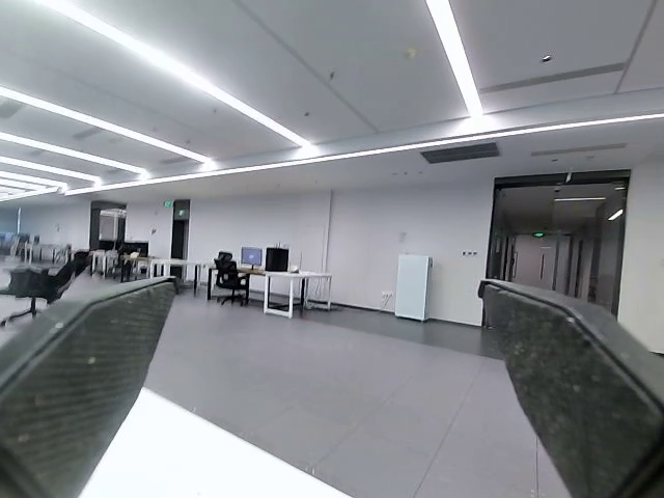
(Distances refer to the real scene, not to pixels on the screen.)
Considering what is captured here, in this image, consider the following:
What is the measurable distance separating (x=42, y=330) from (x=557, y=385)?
0.322 feet

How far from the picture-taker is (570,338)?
6.1 centimetres

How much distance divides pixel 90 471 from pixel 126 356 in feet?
0.074

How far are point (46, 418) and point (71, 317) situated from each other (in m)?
0.017

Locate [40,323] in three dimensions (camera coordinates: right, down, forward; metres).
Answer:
(-0.052, 0.010, 0.057)

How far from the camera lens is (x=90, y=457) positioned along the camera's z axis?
0.200ft

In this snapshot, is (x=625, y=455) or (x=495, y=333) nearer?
(x=625, y=455)

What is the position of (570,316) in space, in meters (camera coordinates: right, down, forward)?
(0.047, 0.010, 0.062)

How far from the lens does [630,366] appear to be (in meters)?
0.051

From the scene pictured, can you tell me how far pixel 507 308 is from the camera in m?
0.082

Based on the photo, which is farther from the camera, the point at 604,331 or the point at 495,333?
the point at 495,333

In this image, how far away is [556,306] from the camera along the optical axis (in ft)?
0.215

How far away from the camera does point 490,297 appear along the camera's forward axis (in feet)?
0.297

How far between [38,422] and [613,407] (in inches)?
3.69

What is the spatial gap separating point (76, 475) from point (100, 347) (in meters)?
0.023

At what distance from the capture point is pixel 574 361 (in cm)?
6.0

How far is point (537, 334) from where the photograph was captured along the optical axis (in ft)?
0.231

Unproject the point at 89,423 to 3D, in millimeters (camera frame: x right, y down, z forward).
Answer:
(-47, 30, 61)

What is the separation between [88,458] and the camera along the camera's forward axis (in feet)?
0.198
